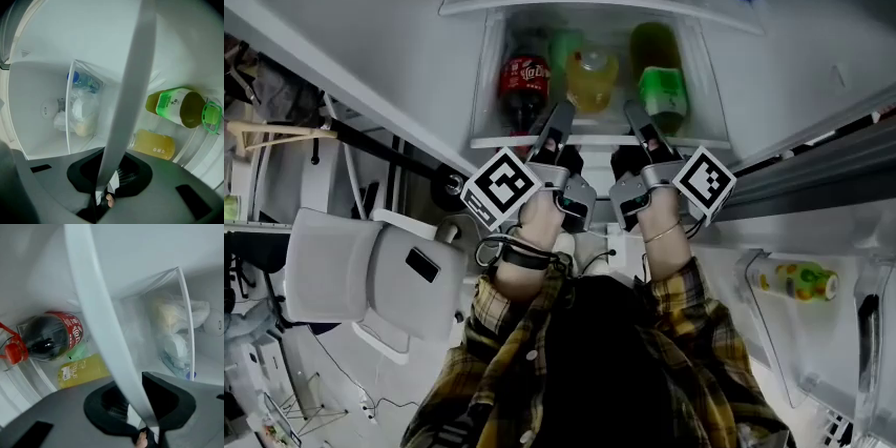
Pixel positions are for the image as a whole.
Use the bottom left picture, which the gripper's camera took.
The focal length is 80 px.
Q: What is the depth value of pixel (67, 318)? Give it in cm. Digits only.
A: 21.9
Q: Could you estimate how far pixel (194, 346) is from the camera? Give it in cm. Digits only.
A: 14.6
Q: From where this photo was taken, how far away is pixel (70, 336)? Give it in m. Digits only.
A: 0.201
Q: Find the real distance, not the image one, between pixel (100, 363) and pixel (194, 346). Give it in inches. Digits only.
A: 9.8
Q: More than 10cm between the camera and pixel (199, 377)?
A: Yes
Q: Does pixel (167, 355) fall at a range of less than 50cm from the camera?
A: Yes
